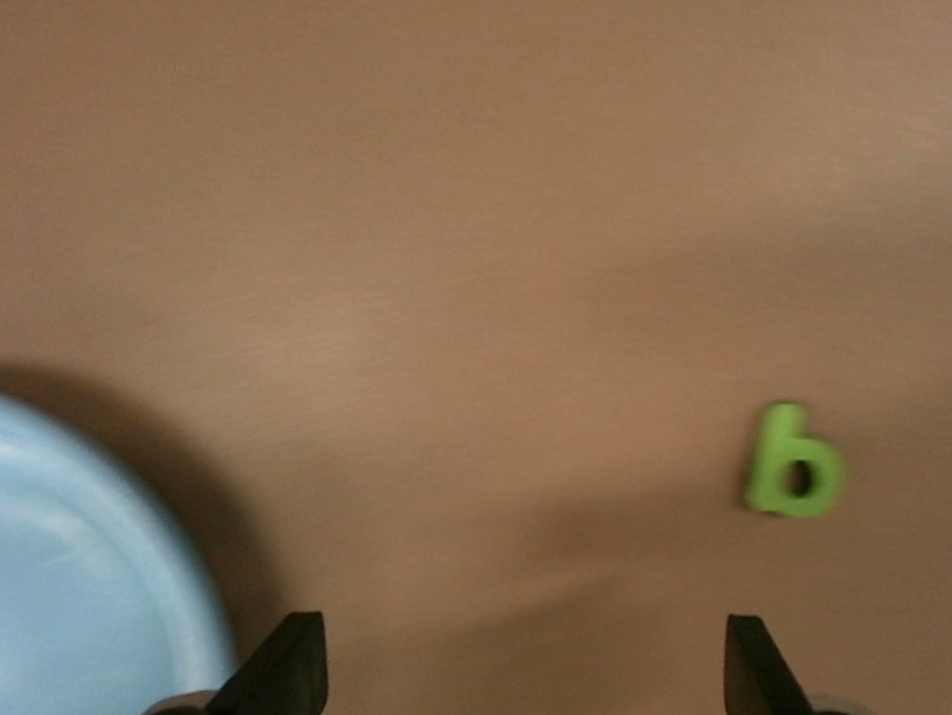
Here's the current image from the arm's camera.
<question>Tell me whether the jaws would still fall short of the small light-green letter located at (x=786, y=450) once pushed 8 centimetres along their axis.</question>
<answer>no</answer>
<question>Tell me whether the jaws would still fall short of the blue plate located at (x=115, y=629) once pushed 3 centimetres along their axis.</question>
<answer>yes</answer>
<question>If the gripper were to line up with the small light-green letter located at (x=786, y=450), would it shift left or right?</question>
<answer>right</answer>
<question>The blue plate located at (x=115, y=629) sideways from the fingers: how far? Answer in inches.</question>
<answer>5.5 inches left</answer>
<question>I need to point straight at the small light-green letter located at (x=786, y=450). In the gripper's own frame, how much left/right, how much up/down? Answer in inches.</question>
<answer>2.9 inches right and 1.7 inches up</answer>
